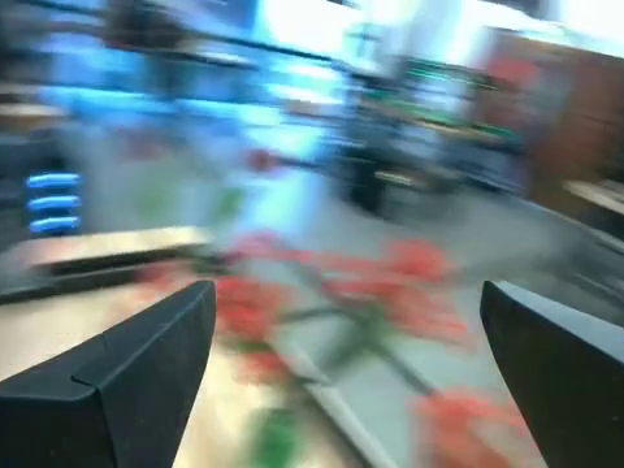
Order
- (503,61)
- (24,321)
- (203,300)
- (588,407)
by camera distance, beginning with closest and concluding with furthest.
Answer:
(588,407) → (203,300) → (24,321) → (503,61)

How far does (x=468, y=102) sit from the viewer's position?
365.7 cm

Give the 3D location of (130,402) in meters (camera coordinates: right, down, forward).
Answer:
(-0.028, 0.026, 0.065)

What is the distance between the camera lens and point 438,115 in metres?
3.69

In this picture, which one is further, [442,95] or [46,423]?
[442,95]

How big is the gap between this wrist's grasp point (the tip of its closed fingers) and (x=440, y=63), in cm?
393.5

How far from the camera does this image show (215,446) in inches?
19.28

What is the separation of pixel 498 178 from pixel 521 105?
0.65 metres

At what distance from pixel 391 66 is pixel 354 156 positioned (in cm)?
87.5

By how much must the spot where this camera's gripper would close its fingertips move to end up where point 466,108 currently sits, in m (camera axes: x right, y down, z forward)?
(1.344, -1.122, 3.557)

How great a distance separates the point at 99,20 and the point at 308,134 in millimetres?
1967

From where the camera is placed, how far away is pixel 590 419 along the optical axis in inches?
2.83

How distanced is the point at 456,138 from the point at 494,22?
3.291 ft

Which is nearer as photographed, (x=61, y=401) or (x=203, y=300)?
(x=61, y=401)

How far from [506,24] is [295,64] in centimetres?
185.0

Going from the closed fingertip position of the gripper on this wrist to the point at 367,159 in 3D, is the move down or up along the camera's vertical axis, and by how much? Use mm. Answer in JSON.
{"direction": "up", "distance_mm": 649}

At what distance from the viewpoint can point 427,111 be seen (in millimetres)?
3693

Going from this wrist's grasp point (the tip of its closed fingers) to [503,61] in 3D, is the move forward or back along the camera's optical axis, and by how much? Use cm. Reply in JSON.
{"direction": "forward", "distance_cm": 343.5}

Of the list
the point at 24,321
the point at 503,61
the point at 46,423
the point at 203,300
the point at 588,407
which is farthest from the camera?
the point at 503,61

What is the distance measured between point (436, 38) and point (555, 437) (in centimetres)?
401.7

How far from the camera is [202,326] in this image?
0.308 ft

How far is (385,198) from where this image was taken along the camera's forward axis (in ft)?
11.54

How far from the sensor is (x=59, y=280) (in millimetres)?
700

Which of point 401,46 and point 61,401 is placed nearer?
point 61,401

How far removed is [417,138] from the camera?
12.030 feet

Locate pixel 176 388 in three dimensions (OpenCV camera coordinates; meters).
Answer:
(-0.026, 0.030, 0.082)

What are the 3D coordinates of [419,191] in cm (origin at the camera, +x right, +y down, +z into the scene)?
(92.6, -36.6, 362.4)
